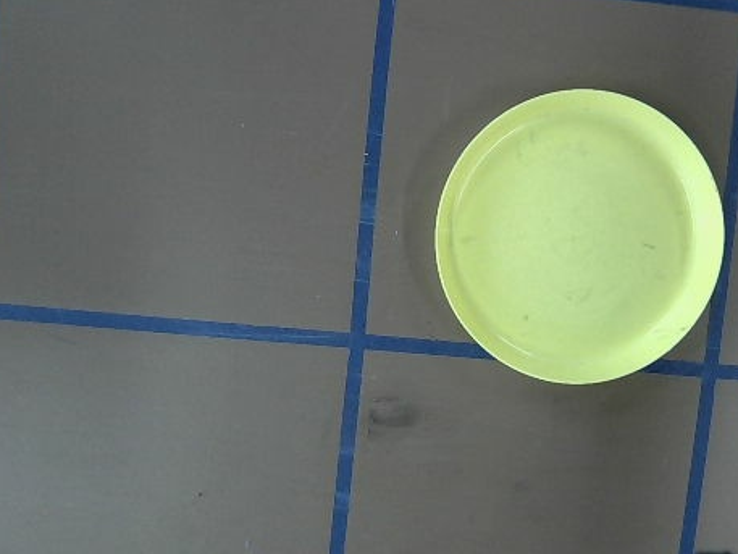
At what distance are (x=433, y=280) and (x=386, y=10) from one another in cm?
17.2

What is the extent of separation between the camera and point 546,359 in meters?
0.477

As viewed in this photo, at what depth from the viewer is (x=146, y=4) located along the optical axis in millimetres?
469

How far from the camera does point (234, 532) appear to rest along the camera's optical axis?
1.614ft

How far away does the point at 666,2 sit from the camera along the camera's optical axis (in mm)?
471

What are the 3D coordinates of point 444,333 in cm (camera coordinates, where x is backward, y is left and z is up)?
(-48.4, -4.9, -3.7)

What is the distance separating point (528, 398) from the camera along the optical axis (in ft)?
1.599

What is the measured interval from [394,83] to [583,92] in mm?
117

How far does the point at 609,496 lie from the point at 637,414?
5.9cm

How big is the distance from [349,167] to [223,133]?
81 millimetres

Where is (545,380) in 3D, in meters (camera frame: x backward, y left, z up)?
(-0.470, -0.112, -0.066)

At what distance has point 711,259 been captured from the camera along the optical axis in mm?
469

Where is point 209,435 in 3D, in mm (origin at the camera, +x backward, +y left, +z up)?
(-487, 103, -103)

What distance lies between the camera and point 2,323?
0.481m

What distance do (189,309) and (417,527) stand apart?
0.207 meters

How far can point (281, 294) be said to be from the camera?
0.482 meters

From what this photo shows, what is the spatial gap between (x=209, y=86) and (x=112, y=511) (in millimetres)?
279

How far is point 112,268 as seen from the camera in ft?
1.573
